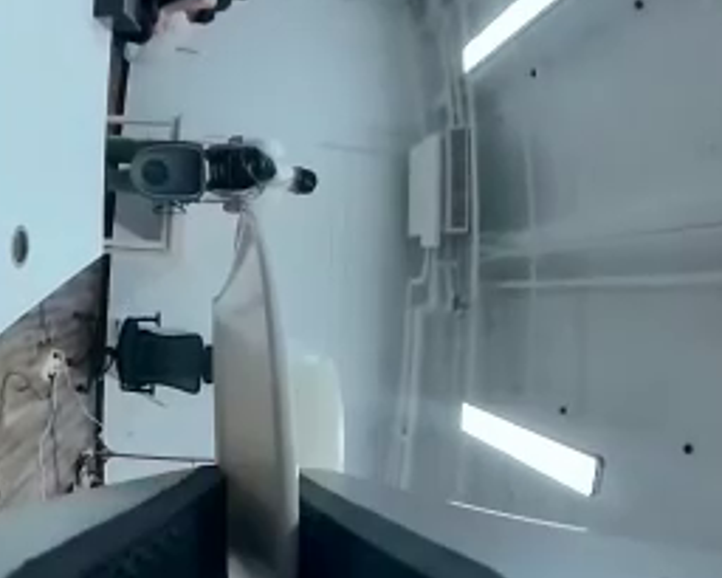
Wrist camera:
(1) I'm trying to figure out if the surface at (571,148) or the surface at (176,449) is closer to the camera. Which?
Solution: the surface at (571,148)
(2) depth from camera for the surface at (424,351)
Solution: 3.72 metres
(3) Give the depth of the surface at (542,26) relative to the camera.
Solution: 2.92 metres
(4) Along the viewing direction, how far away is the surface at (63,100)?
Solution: 0.59 metres
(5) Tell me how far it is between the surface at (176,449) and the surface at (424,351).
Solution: 2.34 metres
